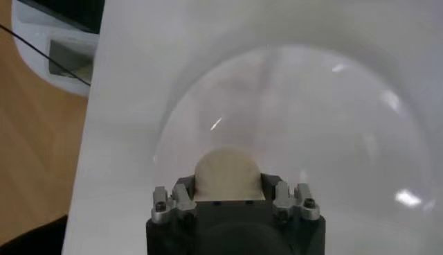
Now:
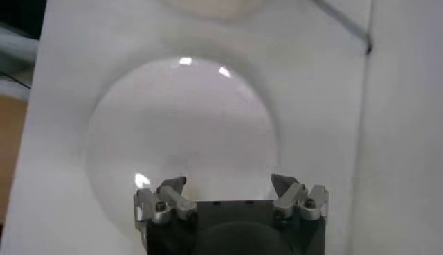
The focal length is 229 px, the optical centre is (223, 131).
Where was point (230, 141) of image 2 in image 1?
[350, 166]
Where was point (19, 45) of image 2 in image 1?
[81, 40]
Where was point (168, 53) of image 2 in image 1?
[262, 38]
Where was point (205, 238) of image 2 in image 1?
on the gripper
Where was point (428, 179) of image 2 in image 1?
out of view
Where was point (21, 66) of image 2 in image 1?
[82, 62]
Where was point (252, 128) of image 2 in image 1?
[386, 149]
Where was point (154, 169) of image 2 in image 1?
hidden
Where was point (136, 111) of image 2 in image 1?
[219, 121]
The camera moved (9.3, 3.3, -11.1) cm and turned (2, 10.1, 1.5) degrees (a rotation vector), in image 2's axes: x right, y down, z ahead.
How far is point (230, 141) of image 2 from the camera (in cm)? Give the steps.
In image 1: (350, 166)
Lens distortion: small
Corrected for the turn = (350, 166) rotated by (-2, -10.1, -1.5) degrees = (303, 169)
Parallax in x = 303 - 230 = 73 px
Pixels from centre = 303 - 223 = 80 px
Depth = (focal length * move right - pixels from centre * move ahead) / parallax = (229 * 9.3 - 80 * (-11.1)) / 73 = (2129.7 - (-888)) / 73 = 3017.7 / 73 = 41.3 cm
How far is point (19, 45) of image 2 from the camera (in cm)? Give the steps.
In image 1: (81, 40)
Lens distortion: small
Corrected for the turn = (81, 40) rotated by (-2, -10.1, -1.5) degrees = (17, 42)
Parallax in y = 42 - 45 = -3 px, too small to triangulate
Estimated depth ≈ 81.8 cm
